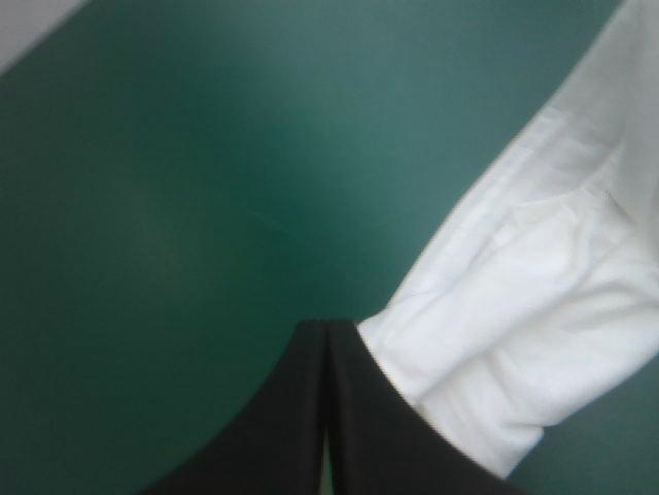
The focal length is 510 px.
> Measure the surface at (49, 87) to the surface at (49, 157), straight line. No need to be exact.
approximately 0.07 m
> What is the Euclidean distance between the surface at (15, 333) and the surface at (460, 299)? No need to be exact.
approximately 0.38 m
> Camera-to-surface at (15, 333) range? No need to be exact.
approximately 0.45 m
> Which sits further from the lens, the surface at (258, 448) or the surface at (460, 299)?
the surface at (460, 299)
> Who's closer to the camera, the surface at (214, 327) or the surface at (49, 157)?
the surface at (214, 327)
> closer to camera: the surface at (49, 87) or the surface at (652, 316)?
the surface at (652, 316)
